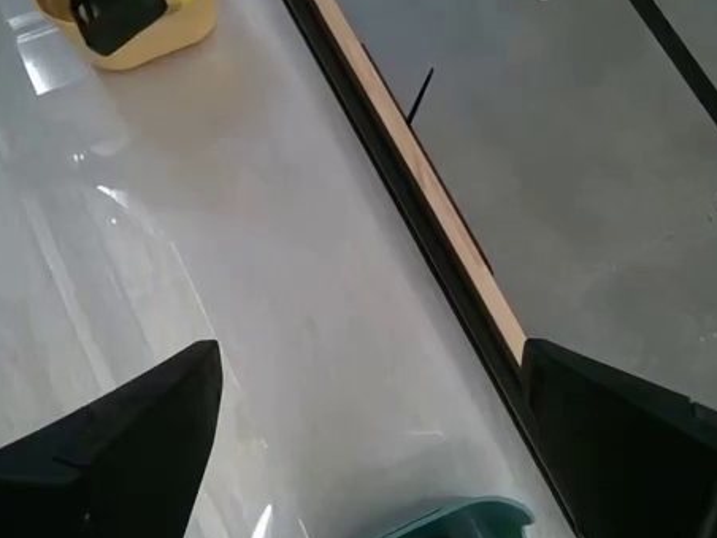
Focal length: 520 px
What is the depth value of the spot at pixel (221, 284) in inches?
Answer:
The image puts the spot at pixel (221, 284) at a depth of 16.1 inches.
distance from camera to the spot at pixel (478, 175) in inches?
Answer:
The depth at the spot at pixel (478, 175) is 56.3 inches.
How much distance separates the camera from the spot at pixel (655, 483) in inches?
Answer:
The distance between the lens and the spot at pixel (655, 483) is 2.8 inches.
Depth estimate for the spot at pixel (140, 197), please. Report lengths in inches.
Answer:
The camera sees the spot at pixel (140, 197) at a depth of 16.4 inches.
